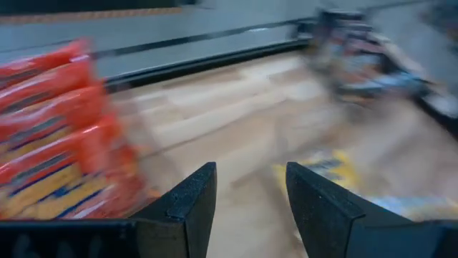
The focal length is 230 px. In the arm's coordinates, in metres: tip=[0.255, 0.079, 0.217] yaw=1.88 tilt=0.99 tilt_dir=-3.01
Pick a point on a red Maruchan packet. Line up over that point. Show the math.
Red Maruchan packet: pixel (32, 127)
Spot straight below the gripper: (192, 248)
Gap right in the image: about -0.180 m
Gap up in the image: about 0.086 m
Image right, in the arm's axes = (cos(yaw), sin(yaw)) = (cos(1.88), sin(1.88)) = (-0.304, 0.953)
Image up, in the arm's axes = (-sin(yaw), cos(yaw)) = (-0.953, -0.304)
Move = gap right * image right + gap up * image up = -0.180 * (-0.304, 0.953) + 0.086 * (-0.953, -0.304) = (-0.027, -0.198) m
Goal = tip + move = (0.255, 0.079) + (-0.027, -0.198) = (0.228, -0.119) m
Length of the move = sqrt((-0.027)^2 + (-0.198)^2) = 0.200 m
Lined up already (within 0.02 m)? 0.200 >= 0.02, so no
